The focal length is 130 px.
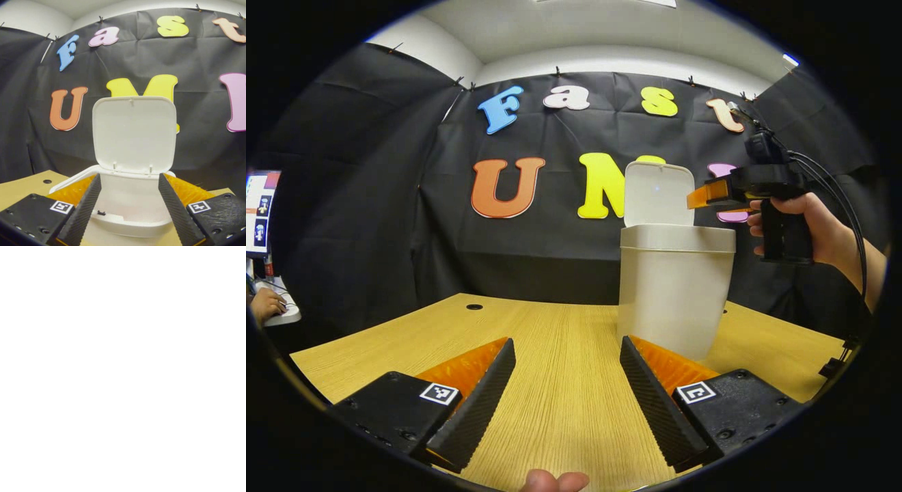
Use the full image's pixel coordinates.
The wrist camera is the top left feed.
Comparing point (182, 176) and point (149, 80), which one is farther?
point (149, 80)

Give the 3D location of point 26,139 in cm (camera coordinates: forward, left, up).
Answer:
(78.4, 76.5, -15.6)

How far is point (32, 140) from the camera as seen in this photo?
2.653ft

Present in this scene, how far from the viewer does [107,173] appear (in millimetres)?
323

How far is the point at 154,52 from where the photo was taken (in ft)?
1.841

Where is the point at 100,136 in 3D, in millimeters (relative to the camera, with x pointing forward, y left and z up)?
(324, 59, -41)

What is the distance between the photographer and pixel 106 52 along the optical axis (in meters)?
0.663

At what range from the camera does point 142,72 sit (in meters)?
0.576

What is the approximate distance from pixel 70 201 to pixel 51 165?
0.864 meters

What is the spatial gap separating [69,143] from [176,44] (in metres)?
0.869

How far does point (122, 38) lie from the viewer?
0.634m

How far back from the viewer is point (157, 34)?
0.551 m

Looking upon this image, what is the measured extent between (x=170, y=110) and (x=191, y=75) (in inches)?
14.80

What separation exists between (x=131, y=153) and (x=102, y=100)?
16.0 cm

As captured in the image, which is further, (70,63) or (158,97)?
(70,63)

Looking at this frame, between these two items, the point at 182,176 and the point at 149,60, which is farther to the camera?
the point at 149,60

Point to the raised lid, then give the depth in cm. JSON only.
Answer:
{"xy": [134, 134], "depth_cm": 29.6}

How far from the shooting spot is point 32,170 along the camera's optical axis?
779mm
